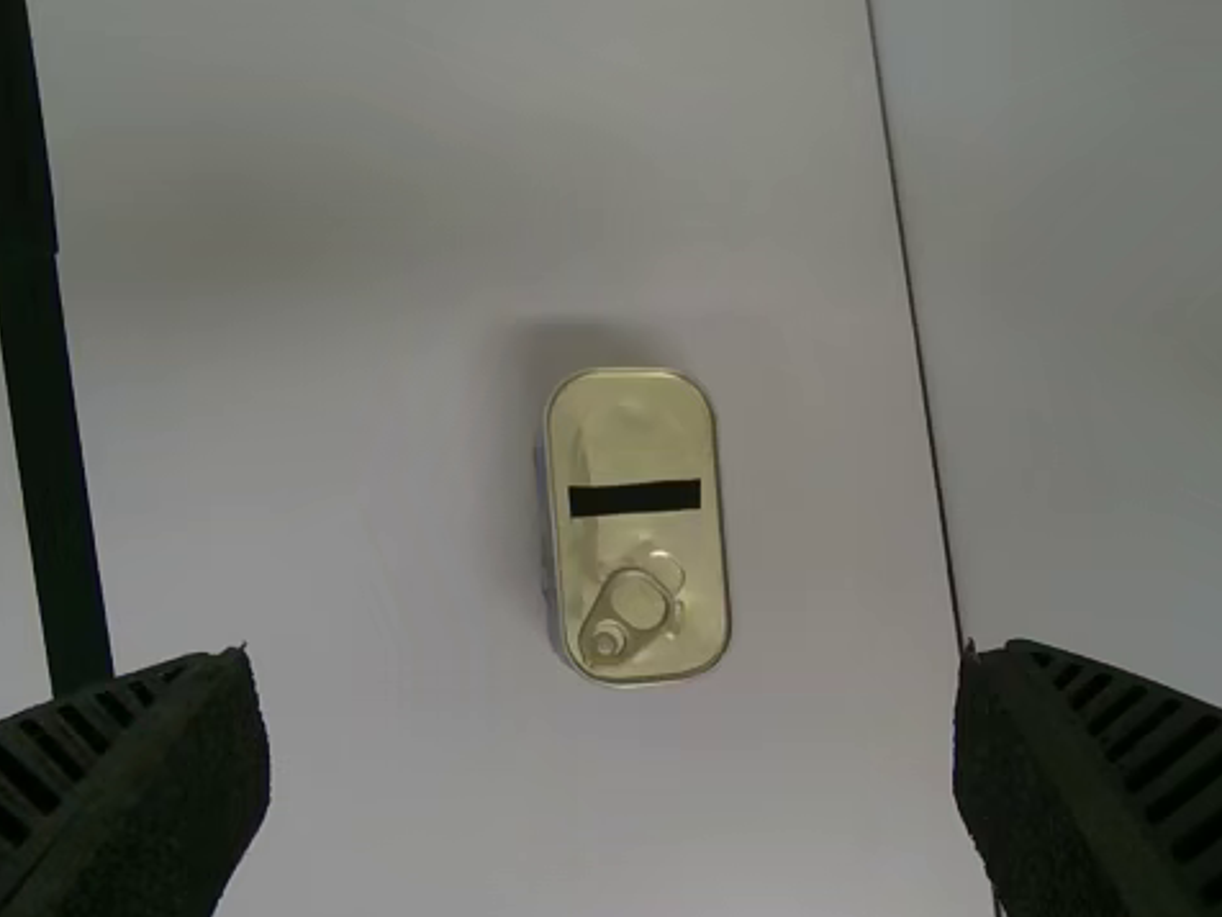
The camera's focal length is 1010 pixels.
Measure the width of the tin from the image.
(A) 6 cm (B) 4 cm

(A) 6 cm

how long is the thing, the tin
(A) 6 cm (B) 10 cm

(B) 10 cm

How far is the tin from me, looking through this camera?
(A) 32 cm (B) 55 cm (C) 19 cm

(A) 32 cm

